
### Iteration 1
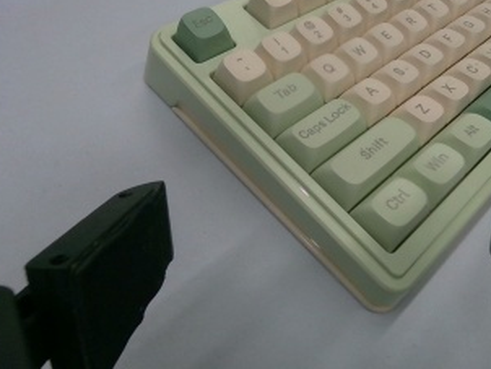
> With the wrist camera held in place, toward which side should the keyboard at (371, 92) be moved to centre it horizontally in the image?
left
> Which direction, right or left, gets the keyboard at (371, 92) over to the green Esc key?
left

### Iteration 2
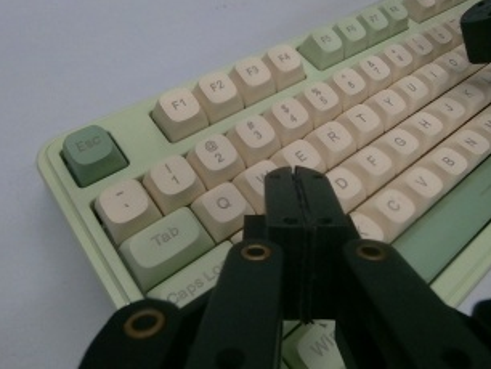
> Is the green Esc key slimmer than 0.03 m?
yep
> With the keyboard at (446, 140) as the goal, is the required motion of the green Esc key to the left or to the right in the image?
right

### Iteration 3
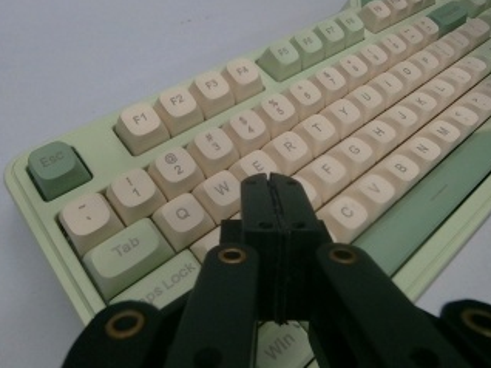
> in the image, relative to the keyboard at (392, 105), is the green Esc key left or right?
left
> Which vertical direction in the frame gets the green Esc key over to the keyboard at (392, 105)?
up
